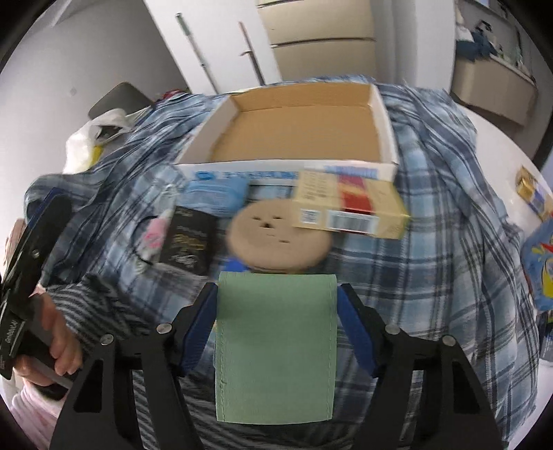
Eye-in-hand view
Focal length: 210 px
The surface at column 183, row 316 sits 8cm from the camera.
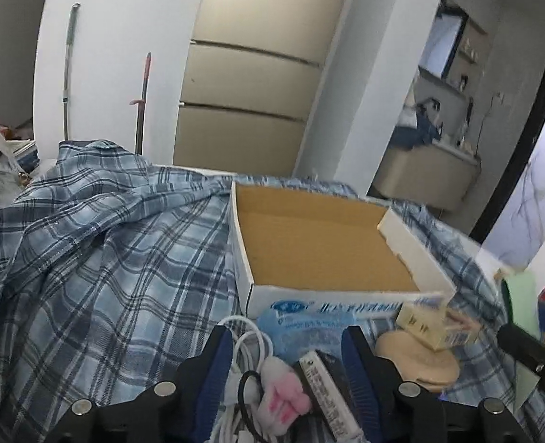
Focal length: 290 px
The surface at column 233, row 89 sits 104cm from the camera.
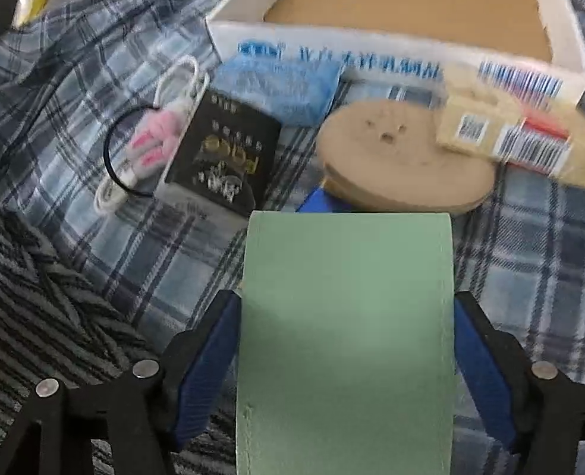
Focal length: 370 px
The surface at column 446, row 82 sits 14cm from the camera.
